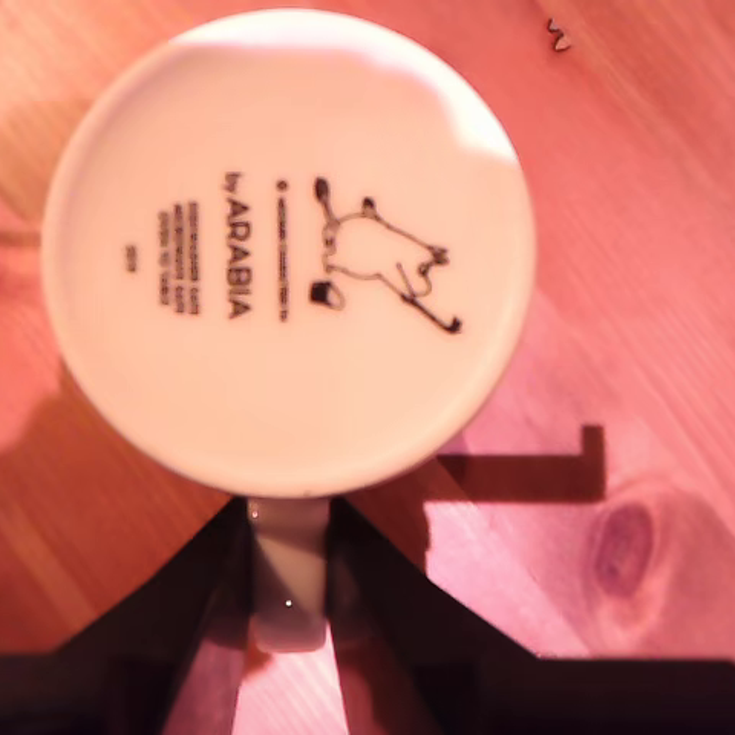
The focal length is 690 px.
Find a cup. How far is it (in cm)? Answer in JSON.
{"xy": [288, 248], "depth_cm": 9.7}
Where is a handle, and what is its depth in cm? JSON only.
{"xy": [288, 527], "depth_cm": 11.2}
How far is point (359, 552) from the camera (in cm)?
10.5
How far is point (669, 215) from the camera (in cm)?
17.6
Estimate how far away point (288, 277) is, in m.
0.10
